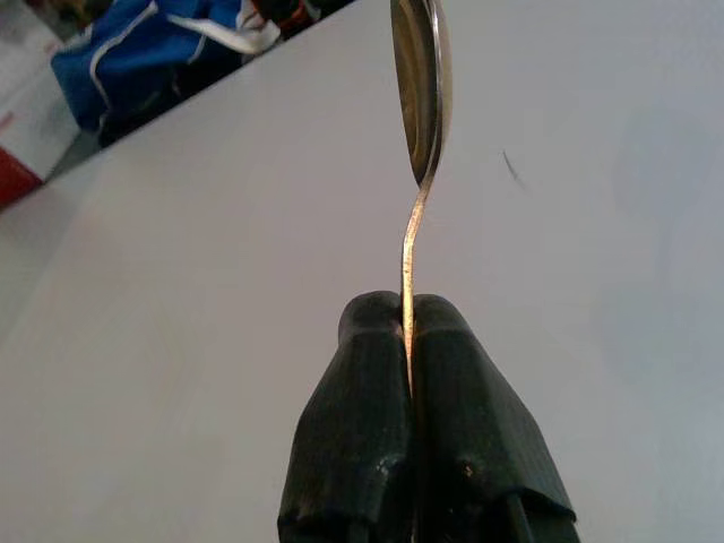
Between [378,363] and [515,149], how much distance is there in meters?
0.187

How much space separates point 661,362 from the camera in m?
0.139

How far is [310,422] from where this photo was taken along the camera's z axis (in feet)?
0.214

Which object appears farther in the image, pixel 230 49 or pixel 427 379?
pixel 230 49

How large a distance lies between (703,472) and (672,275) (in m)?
0.064

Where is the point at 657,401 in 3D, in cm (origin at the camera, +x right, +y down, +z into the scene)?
(8.5, 3.8, 13.3)

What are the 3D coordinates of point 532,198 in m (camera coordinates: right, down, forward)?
(0.073, -0.032, 0.202)

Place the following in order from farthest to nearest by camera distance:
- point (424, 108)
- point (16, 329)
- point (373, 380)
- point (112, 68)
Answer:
point (112, 68), point (16, 329), point (424, 108), point (373, 380)

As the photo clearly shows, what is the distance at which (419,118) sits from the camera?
0.320ft

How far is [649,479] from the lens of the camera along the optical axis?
0.122 m

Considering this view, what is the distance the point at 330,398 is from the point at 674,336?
0.125m

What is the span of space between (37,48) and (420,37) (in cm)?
96.8

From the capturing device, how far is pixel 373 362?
7.0 cm

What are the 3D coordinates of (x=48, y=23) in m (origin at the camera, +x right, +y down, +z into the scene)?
(-0.585, -0.457, 0.845)

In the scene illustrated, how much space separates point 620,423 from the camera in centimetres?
13.3

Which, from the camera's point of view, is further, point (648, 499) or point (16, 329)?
point (16, 329)

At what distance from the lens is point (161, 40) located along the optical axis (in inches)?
23.50

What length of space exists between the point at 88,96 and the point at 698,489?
774mm

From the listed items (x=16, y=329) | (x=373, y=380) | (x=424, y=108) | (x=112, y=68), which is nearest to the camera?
(x=373, y=380)

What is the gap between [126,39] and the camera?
23.31 inches

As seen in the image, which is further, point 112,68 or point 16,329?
point 112,68

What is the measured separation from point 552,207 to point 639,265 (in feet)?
0.148

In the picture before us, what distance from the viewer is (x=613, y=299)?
15.8 centimetres
